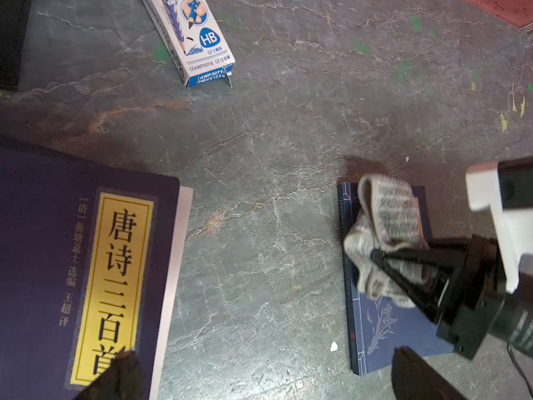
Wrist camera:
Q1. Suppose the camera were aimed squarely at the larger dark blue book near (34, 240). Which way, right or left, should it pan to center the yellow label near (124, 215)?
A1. Right

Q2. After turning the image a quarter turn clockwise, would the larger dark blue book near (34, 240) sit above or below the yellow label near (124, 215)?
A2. Above

